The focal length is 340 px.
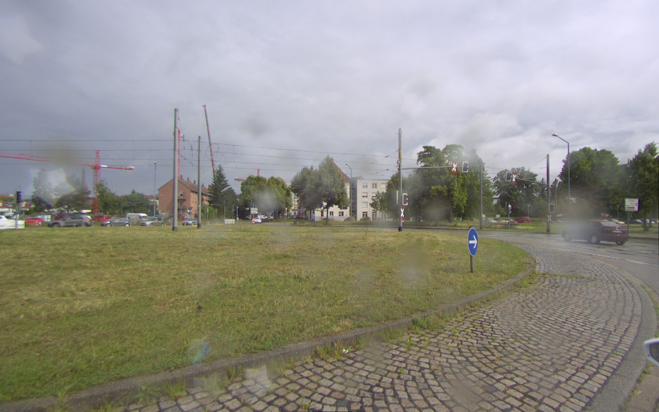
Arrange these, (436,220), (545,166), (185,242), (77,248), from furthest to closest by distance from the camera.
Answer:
1. (436,220)
2. (545,166)
3. (185,242)
4. (77,248)

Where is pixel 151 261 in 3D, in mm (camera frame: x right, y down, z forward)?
(-4204, 1193, 7887)

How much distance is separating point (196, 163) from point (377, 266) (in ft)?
94.3

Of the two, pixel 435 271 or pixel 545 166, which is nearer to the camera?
pixel 435 271

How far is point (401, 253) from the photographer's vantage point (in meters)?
9.79

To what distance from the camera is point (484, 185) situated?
67033 mm

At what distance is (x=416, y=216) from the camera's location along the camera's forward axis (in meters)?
69.6

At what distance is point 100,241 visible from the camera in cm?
1147

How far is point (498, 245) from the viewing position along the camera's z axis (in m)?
13.1

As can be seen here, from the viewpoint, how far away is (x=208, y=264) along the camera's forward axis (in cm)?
785

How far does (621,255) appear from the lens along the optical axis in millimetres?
12333

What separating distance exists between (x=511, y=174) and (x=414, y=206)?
3372 centimetres

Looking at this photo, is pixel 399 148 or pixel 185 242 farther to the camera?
pixel 399 148

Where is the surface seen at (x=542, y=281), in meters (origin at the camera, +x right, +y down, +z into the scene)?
(4.20, 1.40, 6.76)

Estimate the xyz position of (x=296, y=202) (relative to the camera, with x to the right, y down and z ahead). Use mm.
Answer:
(-7829, -1233, 73778)

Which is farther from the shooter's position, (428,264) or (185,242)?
(185,242)

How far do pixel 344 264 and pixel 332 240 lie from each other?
5.55 meters

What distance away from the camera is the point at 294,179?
70.9 meters

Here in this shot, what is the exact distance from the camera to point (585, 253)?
12.3 meters

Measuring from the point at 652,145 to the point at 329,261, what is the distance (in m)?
47.8

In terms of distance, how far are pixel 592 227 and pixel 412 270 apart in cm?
1908

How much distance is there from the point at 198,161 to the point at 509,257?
3003 cm

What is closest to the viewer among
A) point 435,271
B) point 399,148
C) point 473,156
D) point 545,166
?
point 435,271
